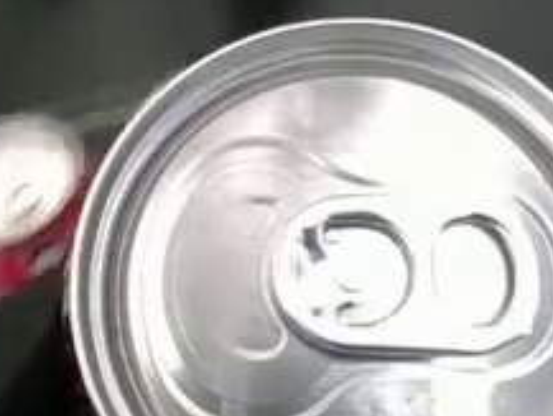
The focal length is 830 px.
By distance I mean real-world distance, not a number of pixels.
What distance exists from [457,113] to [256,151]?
0.073ft

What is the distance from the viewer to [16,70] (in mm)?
516

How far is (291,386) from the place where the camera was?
0.269 ft

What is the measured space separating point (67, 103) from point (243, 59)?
1.390ft

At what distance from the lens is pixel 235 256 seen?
86 mm

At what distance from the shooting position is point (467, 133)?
90mm

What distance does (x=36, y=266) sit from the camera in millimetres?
279

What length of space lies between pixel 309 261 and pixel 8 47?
493mm

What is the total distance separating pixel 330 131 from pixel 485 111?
0.056 ft

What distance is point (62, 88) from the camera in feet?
1.651

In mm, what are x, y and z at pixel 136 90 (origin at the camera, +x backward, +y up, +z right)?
(-496, 71, -85)

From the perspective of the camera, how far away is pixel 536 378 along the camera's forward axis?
0.267ft

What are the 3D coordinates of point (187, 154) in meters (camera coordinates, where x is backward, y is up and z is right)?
(-0.090, 0.006, -0.010)

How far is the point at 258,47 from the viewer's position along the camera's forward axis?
9.3cm

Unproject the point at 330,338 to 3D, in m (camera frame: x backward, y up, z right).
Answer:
(-0.081, -0.012, 0.005)

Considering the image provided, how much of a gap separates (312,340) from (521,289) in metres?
0.021

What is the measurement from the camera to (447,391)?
3.21 inches
